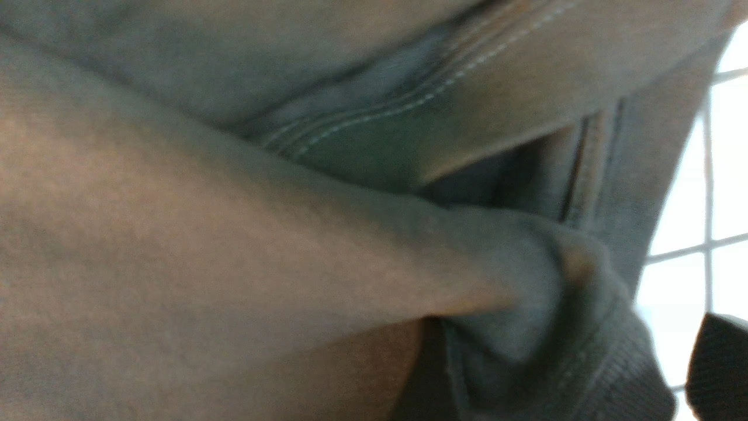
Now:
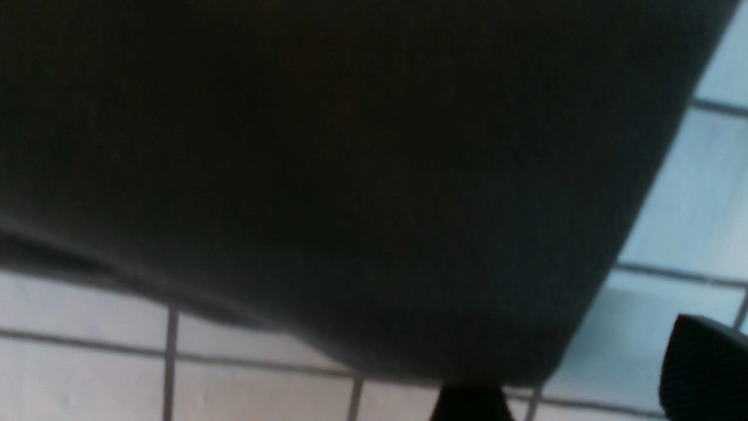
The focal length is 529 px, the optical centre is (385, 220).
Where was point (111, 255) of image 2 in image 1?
out of view
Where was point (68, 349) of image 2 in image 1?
out of view
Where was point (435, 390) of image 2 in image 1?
out of view
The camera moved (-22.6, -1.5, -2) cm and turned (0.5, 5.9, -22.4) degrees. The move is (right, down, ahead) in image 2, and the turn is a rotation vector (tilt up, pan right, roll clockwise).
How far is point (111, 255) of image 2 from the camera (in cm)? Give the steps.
Match in image 1: out of view, so can't triangulate
Depth by eye ≈ 11.6 cm
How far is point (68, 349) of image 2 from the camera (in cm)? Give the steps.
Match in image 1: out of view, so can't triangulate
Depth by eye ≈ 12.7 cm
